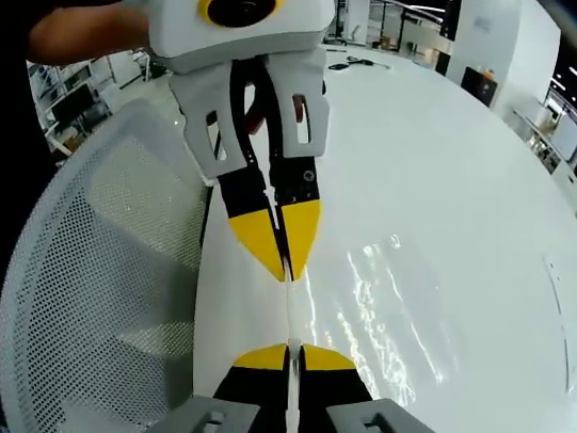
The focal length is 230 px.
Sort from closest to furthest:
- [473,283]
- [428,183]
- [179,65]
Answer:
[179,65] < [473,283] < [428,183]

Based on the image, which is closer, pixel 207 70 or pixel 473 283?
pixel 207 70

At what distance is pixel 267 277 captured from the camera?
0.21m

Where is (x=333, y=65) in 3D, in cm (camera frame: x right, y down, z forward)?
(16.3, -57.4, 70.1)

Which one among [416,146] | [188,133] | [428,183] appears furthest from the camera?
[416,146]

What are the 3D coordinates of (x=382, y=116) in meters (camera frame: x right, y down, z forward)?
(0.206, -0.227, 0.439)

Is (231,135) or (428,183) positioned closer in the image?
(231,135)

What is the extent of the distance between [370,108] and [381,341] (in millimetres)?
485

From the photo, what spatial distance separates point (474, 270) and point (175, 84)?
346 millimetres

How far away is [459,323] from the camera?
17.3cm

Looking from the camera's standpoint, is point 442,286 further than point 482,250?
No

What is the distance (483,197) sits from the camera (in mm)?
296

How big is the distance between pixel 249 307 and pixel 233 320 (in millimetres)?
20

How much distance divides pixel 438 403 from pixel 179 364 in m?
0.26

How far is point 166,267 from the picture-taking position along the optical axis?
0.706ft

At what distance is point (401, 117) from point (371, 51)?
114.9cm

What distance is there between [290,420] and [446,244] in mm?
265

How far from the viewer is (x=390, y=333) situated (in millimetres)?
177

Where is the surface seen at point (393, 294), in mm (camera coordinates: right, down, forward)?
(106, 78, 201)

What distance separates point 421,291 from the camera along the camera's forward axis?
20.1cm

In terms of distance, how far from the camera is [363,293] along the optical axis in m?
0.20

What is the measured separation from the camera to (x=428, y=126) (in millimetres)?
437

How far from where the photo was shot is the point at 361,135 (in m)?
0.38
